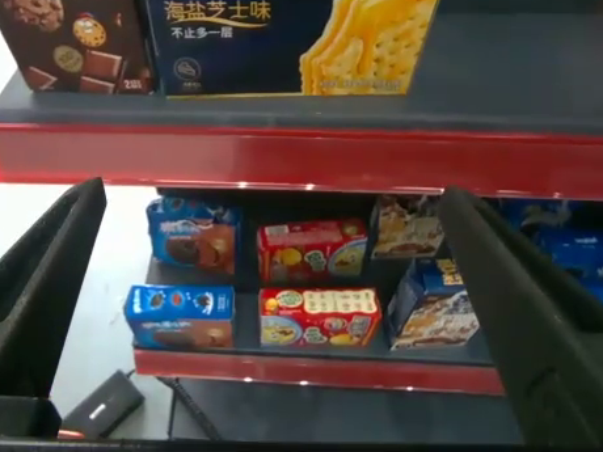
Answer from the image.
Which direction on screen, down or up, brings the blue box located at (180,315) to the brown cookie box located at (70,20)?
up
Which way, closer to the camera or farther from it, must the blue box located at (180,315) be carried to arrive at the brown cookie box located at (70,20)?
closer
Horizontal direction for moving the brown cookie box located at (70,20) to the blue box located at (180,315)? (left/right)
right
